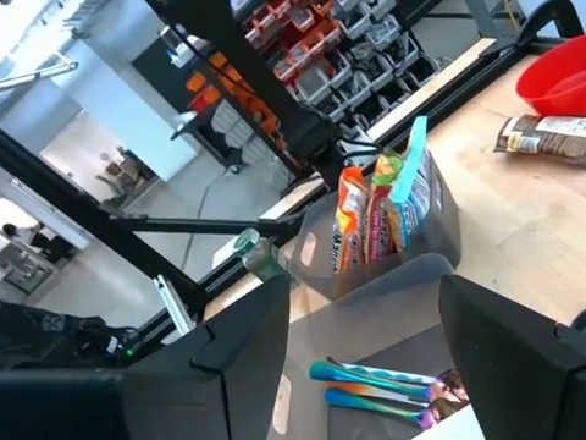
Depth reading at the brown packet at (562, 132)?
The distance between the lens and the brown packet at (562, 132) is 40.5 cm.

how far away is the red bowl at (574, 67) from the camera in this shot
The red bowl at (574, 67) lies at roughly 47.3 cm from the camera.

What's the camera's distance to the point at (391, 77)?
In this image, the depth of the point at (391, 77) is roughly 214.1 cm.

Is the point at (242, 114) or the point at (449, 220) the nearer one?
Between the point at (242, 114) and the point at (449, 220), the one closer to the camera is the point at (449, 220).

